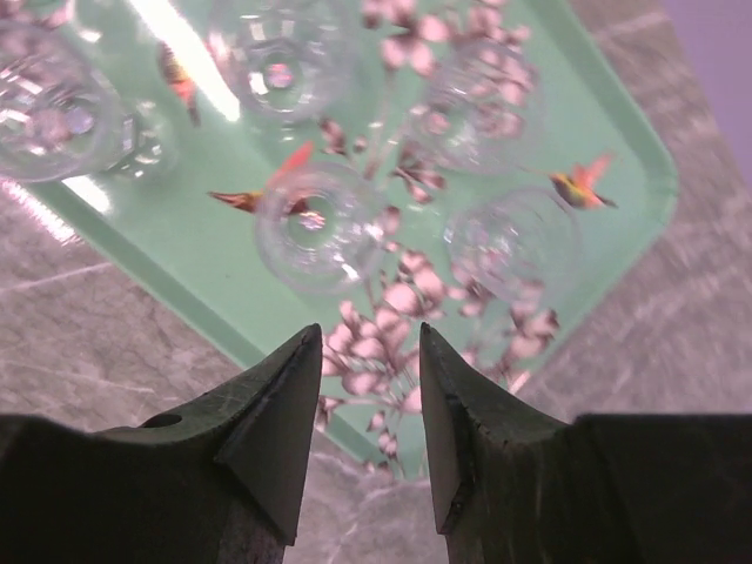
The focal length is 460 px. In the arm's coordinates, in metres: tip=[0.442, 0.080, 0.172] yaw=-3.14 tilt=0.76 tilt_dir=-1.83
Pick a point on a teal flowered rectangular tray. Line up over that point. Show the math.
Teal flowered rectangular tray: pixel (183, 243)
Spot straight below the gripper: (322, 273)
Error right in the image: about -0.083 m
Error up in the image: about 0.021 m
Image right, in the arm's axes = (cos(yaw), sin(yaw)) = (cos(-3.14), sin(-3.14)) = (-1.000, -0.002)
Image up, in the arm's axes = (-sin(yaw), cos(yaw)) = (0.002, -1.000)
Move = error right * image right + error up * image up = -0.083 * (-1.000, -0.002) + 0.021 * (0.002, -1.000) = (0.083, -0.021) m
Goal = tip + move = (0.442, 0.080) + (0.083, -0.021) = (0.525, 0.059) m
Distance to move = sqrt(0.083^2 + (-0.021)^2) = 0.086 m
Lined up to begin with (within 0.02 m)? 0.086 >= 0.02, so no
